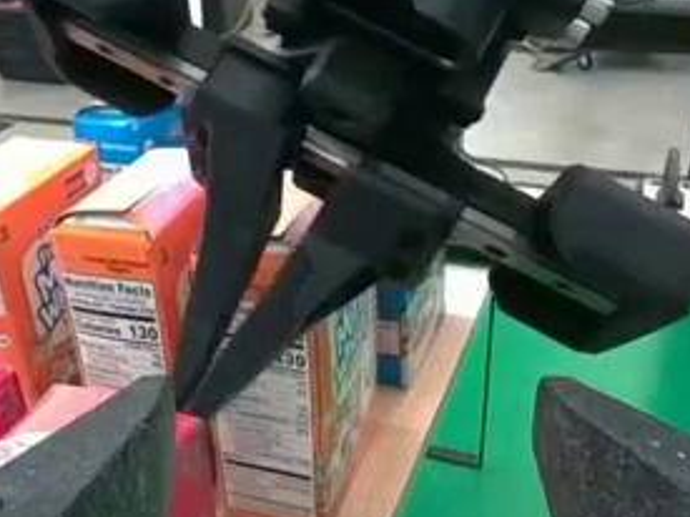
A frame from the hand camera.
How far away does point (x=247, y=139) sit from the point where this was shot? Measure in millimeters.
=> about 197mm
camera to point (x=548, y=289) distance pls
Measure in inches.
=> about 9.2in
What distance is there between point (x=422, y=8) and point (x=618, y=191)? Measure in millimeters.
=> about 75mm
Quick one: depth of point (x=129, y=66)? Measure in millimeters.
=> about 225mm
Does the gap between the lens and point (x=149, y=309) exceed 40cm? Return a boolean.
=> false
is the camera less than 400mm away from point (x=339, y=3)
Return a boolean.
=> true
